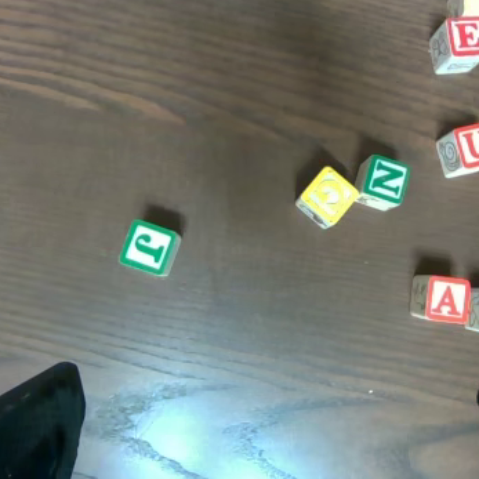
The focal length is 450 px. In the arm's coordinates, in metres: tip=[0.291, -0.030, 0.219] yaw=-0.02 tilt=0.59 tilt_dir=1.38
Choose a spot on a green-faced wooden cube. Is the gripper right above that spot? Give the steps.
Green-faced wooden cube: at (153, 242)
Spot straight below the gripper: (240, 317)
Gap right in the picture ≈ -0.058 m
Gap up in the picture ≈ 0.050 m
Picture right, in the arm's axes = (cos(yaw), sin(yaw)) = (cos(-0.02), sin(-0.02)) = (1.000, -0.020)
Picture up, in the arm's axes = (-sin(yaw), cos(yaw)) = (0.020, 1.000)
Move = gap right · picture right + gap up · picture up = -0.058 · (1.000, -0.020) + 0.050 · (0.020, 1.000) = (-0.057, 0.051) m
Target = tip + move = (0.291, -0.030) + (-0.057, 0.051) = (0.234, 0.021) m
Length of the move = √((-0.057)² + 0.051²) = 0.076 m
Lined up (within 0.02 m)? 0.076 ≥ 0.02, so no
